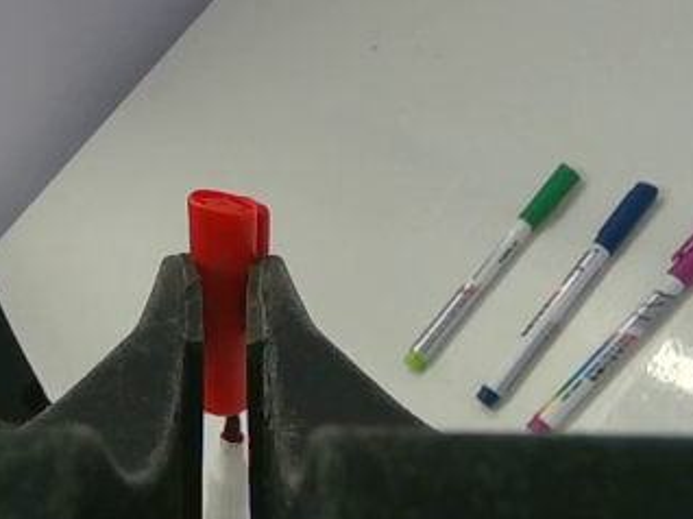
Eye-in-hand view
- the point at (404, 236) vs the point at (153, 51) nearer camera: point at (404, 236)
- the point at (107, 319) camera range (mm): 622
- the point at (258, 49) depth (mm): 712
- front-most of the point at (223, 317), the point at (373, 341): point at (223, 317)
- depth of the point at (306, 158) (mm): 610
- Euclidean the point at (107, 319)–the point at (223, 317) (mm): 525
- Euclidean distance the point at (258, 49) to the point at (153, 51) (mm): 156
